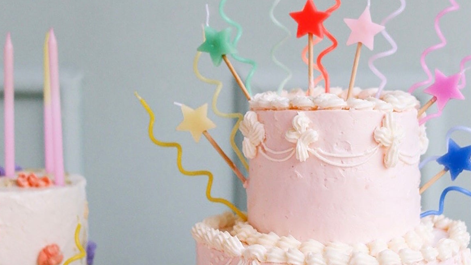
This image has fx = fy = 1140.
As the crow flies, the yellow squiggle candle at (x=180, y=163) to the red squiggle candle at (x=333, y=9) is 18 cm.
